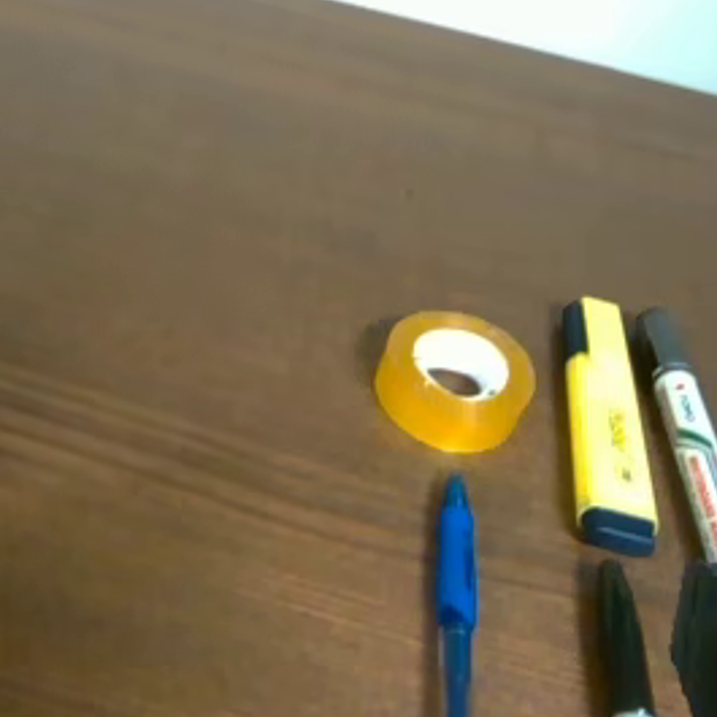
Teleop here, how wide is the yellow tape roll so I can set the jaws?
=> 52 millimeters
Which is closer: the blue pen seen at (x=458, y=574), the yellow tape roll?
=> the blue pen
